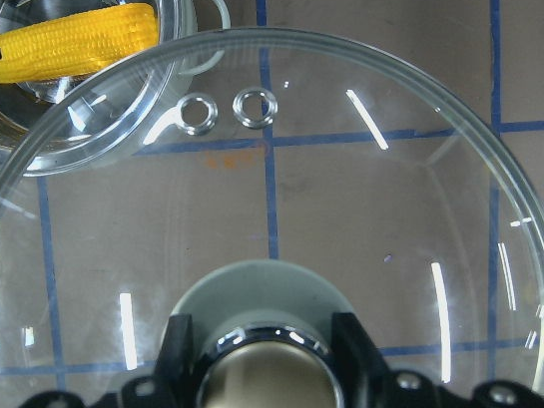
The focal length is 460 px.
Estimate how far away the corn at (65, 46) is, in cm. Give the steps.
Actual size ~ 4.8 cm
Edges: (59, 18), (72, 75)
Apparent size = sqrt((72 - 59)**2 + (75 - 18)**2) = 58 px
Distance from the camera = focal length * actual size / apparent size = 460 * 4.8 / 58 = 38.1 cm
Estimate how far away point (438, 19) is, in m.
0.466
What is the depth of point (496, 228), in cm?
42.9
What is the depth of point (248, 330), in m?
0.134
